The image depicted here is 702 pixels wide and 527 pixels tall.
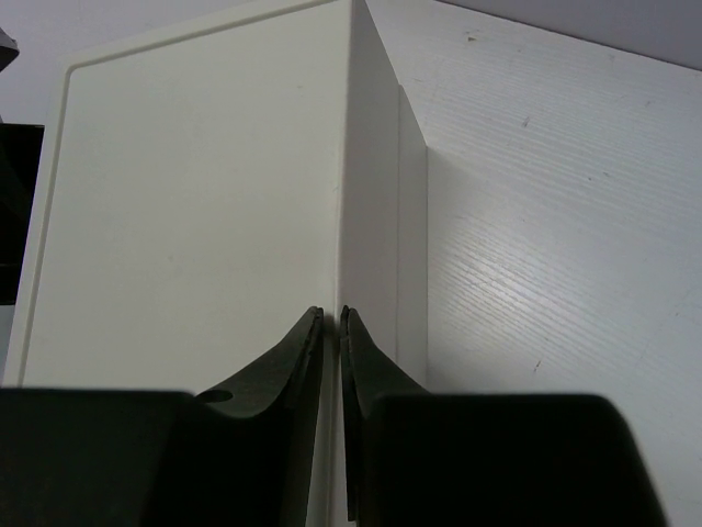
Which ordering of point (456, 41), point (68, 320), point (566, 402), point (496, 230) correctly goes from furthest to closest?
point (456, 41), point (496, 230), point (68, 320), point (566, 402)

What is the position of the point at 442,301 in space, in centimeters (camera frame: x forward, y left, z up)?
(28.8, -6.1, -2.1)

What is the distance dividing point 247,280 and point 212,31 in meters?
0.112

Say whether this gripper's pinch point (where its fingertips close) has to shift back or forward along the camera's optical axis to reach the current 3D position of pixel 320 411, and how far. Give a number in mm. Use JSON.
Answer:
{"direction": "back", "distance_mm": 110}

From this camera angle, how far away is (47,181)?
0.204 metres

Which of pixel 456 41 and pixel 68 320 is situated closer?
pixel 68 320

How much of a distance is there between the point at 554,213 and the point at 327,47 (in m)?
0.184

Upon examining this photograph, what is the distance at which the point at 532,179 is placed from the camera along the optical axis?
11.06 inches

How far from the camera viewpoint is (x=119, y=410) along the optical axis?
0.108ft

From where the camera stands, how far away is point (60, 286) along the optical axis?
190mm

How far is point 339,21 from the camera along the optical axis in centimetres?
16.0

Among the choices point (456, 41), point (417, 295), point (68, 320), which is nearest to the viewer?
point (68, 320)

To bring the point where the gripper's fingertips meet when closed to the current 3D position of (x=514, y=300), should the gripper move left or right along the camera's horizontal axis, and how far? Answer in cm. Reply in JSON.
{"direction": "right", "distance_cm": 11.0}

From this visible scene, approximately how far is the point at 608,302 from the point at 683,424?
7.4 centimetres

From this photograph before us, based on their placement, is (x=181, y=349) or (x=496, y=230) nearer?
(x=181, y=349)

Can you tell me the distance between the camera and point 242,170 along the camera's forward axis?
0.165 metres

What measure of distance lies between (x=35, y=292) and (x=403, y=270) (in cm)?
17.4

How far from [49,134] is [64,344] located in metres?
0.105

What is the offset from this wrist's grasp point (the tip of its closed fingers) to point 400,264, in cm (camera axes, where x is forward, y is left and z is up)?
(6.6, -3.1, 2.0)

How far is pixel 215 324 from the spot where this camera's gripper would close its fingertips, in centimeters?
4.4

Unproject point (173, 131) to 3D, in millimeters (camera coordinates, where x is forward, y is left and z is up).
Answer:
(181, 75, 59)

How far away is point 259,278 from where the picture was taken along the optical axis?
15.4 cm

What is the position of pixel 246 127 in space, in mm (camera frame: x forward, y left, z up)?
(168, 41, 56)

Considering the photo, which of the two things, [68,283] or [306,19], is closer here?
[306,19]

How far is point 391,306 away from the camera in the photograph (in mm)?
196

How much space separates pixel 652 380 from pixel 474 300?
0.352 feet

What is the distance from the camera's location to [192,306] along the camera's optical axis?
0.533 feet
